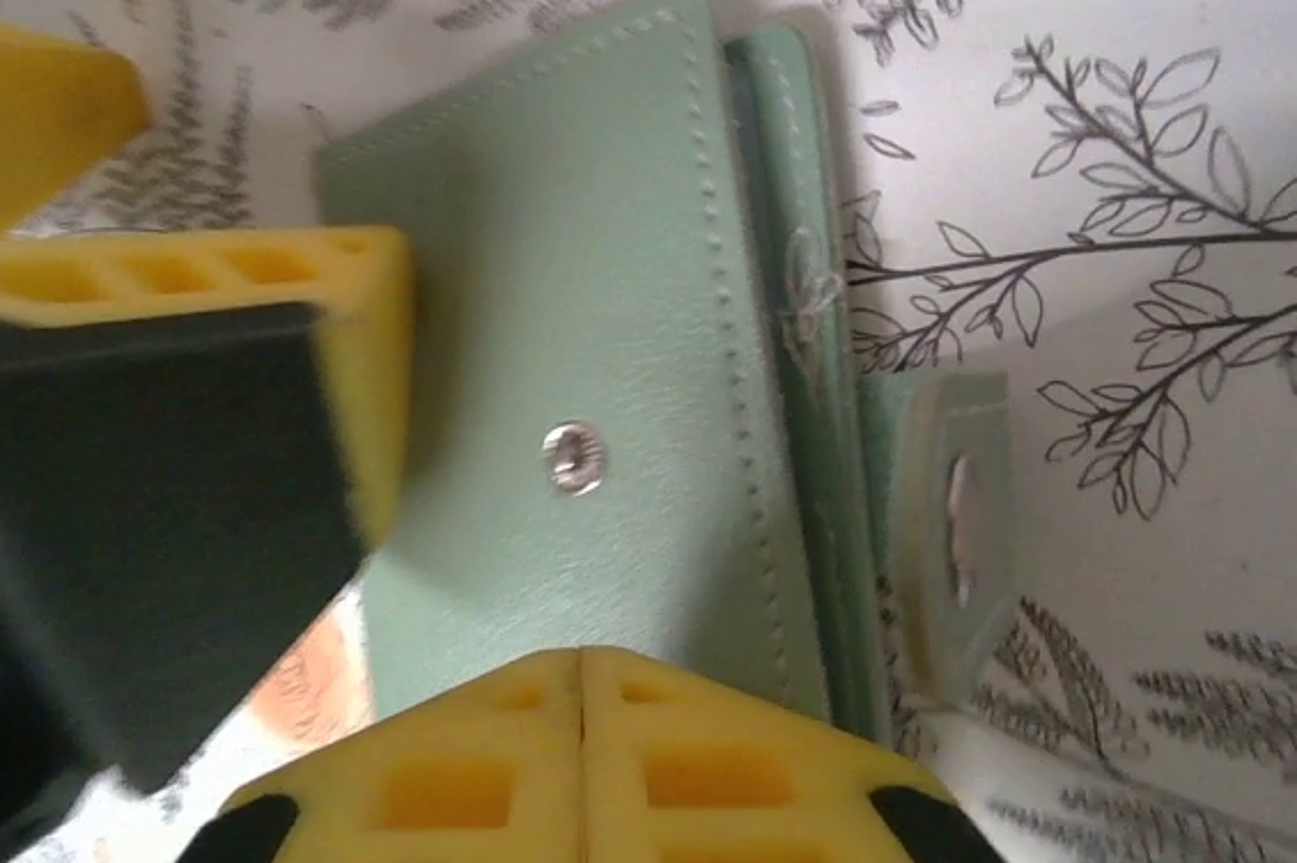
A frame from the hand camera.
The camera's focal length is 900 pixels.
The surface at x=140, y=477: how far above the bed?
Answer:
6.2 centimetres.
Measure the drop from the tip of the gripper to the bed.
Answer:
2.9 centimetres.
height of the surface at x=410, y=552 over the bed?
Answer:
1.5 centimetres.
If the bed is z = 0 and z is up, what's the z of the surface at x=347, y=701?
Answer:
0.0 centimetres.
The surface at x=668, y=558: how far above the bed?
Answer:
1.5 centimetres.
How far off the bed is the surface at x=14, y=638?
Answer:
6.8 centimetres.
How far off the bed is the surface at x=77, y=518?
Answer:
6.7 centimetres.
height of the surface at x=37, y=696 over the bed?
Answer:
6.5 centimetres.
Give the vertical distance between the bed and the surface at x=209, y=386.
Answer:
5.6 centimetres.
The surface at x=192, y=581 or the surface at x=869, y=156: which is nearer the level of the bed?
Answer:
The surface at x=869, y=156.
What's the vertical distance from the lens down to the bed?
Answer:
10.3 centimetres.
